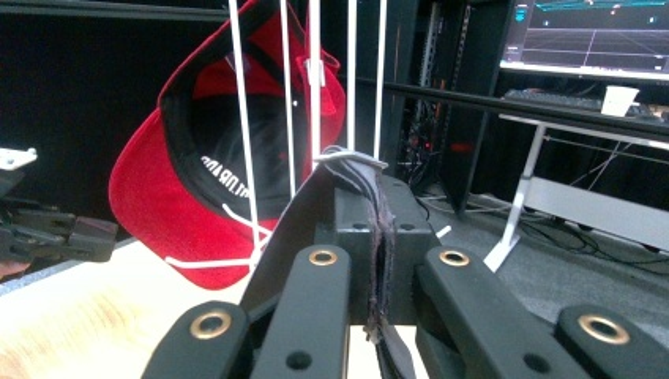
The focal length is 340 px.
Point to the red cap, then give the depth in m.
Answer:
[156,182], 0.338 m

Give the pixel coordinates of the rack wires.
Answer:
(314, 78)

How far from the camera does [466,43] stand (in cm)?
182.1

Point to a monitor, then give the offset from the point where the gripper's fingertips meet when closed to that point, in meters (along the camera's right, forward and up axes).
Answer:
[592, 30], offset (0.913, 1.102, 0.571)

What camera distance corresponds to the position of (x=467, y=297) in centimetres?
6.1

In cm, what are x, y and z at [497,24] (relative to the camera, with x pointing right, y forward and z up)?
(69.9, 145.3, 70.2)

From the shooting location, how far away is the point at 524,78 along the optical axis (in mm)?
1527

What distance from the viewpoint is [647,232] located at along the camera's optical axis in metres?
1.307

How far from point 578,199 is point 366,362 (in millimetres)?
1421

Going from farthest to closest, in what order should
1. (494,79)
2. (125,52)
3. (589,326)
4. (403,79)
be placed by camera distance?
(403,79)
(494,79)
(125,52)
(589,326)

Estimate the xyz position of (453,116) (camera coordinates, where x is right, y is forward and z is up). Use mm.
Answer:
(678, 1941, 414)

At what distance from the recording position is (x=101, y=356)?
1.311 ft

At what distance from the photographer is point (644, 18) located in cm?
113.3

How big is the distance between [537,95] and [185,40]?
1310mm

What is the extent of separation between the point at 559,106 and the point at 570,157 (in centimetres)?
58.9

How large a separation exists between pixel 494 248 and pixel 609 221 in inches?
18.10

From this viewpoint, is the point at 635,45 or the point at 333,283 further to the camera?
the point at 635,45

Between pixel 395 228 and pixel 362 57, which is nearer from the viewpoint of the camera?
pixel 395 228

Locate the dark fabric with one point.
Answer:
[371,182]

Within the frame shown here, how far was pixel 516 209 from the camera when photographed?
1.575 metres

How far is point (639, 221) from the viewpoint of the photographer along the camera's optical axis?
1.313 metres
